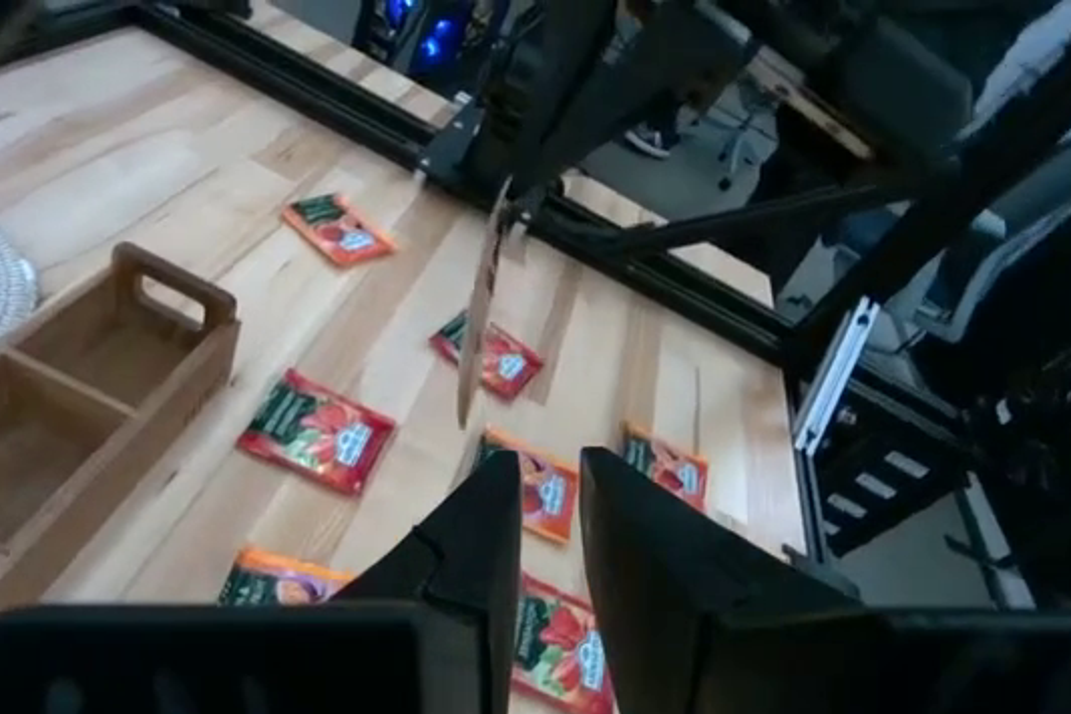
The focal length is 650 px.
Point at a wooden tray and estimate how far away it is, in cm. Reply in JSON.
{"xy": [11, 459], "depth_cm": 30.2}
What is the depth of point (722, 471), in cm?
51.7
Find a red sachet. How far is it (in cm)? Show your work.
Position in the image: (322, 435)
Endpoints: (261, 407), (375, 463)
Span in the image = √((375 − 261)² + (463 − 407)²) = 127 px
Physical span ≈ 7.4 cm
Depth = focal length × physical span ÷ span in the image = 650 × 7.4 ÷ 127 = 37.9 cm
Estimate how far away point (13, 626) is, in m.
0.034
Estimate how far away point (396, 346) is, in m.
0.464
